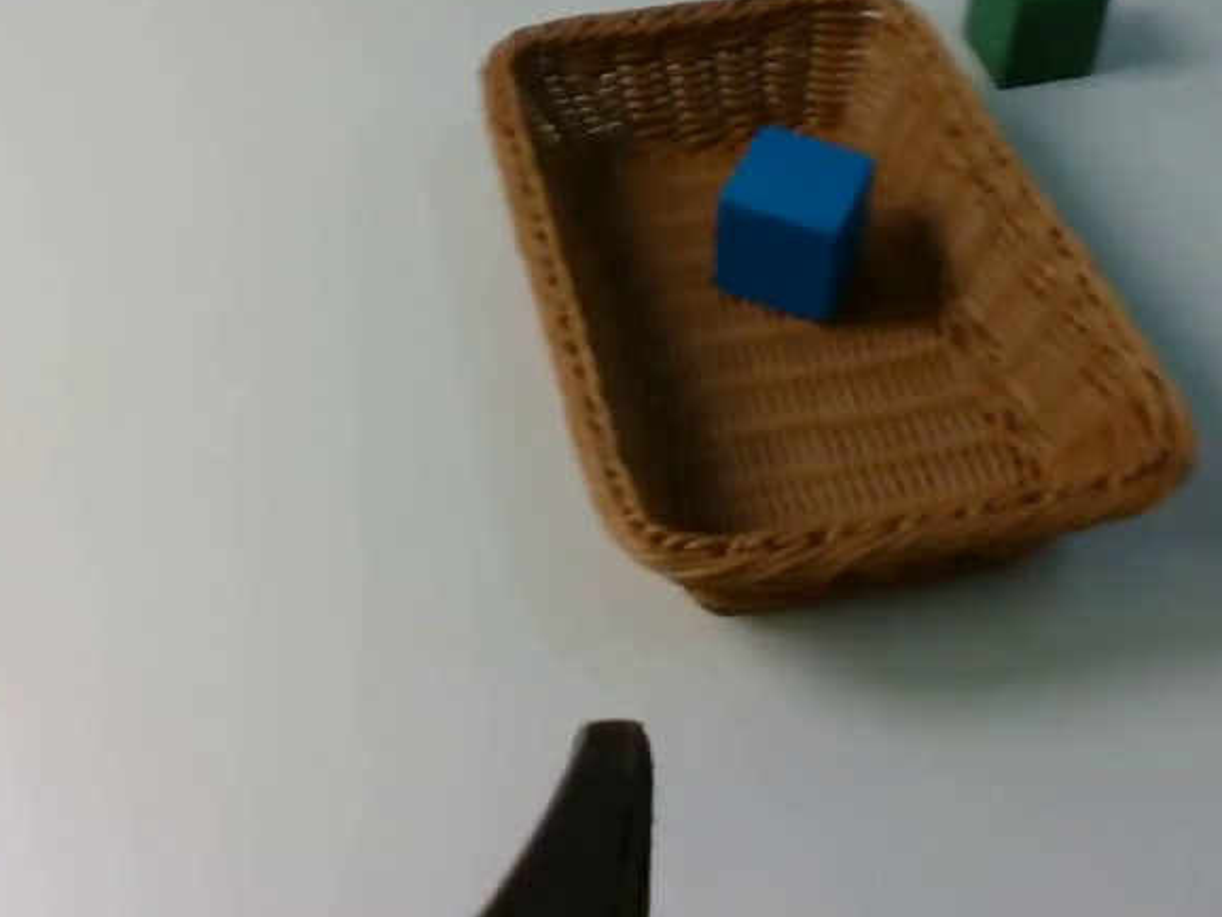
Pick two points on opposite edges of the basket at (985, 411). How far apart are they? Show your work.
Real size ≈ 19.8 cm
Edge pixels: (554, 353), (1053, 211)
Size in the image = √((1053 − 554)² + (353 − 211)²) = 519 px
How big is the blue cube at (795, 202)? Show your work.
Real size ≈ 6.8 cm
Edge pixels: (767, 303), (814, 140)
Size in the image = √((814 − 767)² + (303 − 140)²) = 170 px
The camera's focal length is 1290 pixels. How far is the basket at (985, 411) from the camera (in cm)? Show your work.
Distance from the camera = focal length × real size / size in the image = 1290 × 19.8 / 519 = 49.2 cm
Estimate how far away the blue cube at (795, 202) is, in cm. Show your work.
Distance from the camera = focal length × real size / size in the image = 1290 × 6.8 / 170 = 51.6 cm
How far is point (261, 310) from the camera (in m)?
0.563
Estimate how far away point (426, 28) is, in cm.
69.2
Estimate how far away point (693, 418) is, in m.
0.507
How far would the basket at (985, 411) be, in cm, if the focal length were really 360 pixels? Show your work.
Distance from the camera = focal length × real size / size in the image = 360 × 19.8 / 519 = 13.7 cm
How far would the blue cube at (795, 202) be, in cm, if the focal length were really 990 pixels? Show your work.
Distance from the camera = focal length × real size / size in the image = 990 × 6.8 / 170 = 39.6 cm
